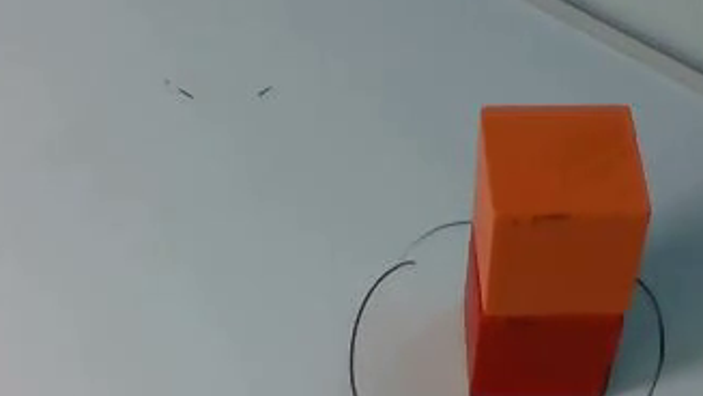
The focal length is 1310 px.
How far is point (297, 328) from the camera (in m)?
0.51
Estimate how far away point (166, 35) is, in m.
0.63
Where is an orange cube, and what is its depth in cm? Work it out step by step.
Pixel: (562, 201)
Opposite edges: (561, 106), (561, 313)
Apparent span = 313 - 106 = 207 px
True span: about 6.9 cm
Depth = focal length * true span / apparent span = 1310 * 6.9 / 207 = 43.7 cm
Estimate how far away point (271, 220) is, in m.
0.55
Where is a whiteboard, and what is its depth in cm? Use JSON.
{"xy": [84, 110], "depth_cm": 59.6}
